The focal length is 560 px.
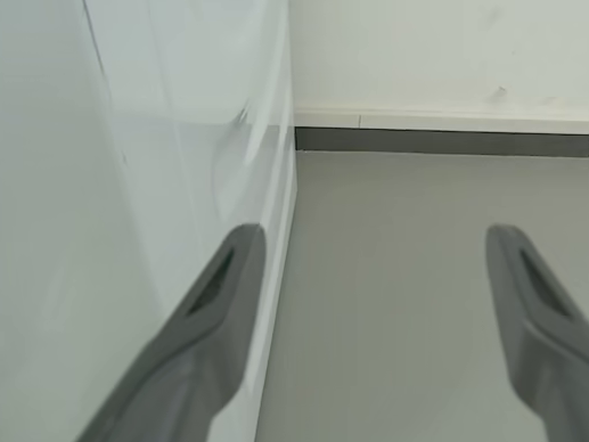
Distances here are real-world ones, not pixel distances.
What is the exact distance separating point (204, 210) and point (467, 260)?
47.1cm

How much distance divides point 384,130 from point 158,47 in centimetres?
66.2

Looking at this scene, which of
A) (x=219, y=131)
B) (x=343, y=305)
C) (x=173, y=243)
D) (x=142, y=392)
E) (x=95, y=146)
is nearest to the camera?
(x=142, y=392)

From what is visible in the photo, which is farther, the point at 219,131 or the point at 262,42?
the point at 262,42

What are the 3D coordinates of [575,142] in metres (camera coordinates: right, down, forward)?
(0.446, -0.125, 0.852)

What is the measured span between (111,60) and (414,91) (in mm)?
689

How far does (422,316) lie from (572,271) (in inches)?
8.41

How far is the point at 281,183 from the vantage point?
679 mm

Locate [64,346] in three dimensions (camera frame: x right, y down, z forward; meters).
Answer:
(-0.115, 0.063, 0.304)

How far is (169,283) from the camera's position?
11.08 inches

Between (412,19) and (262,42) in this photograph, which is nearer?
(262,42)

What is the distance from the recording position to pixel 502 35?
76.2cm

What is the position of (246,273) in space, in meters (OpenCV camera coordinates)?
(-0.008, 0.009, 0.102)

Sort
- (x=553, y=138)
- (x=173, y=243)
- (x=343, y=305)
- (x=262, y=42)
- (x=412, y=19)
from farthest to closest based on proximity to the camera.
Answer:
(x=553, y=138)
(x=412, y=19)
(x=343, y=305)
(x=262, y=42)
(x=173, y=243)

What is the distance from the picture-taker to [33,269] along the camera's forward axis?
0.871 ft

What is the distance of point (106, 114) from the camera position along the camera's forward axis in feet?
0.69

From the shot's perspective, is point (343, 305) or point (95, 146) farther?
point (343, 305)

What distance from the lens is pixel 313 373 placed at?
0.60 meters

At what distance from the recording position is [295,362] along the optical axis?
0.61m

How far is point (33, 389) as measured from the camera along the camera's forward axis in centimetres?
33.3

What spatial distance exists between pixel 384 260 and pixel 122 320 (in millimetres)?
483

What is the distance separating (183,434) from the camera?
7.7 centimetres

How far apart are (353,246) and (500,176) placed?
0.920 ft
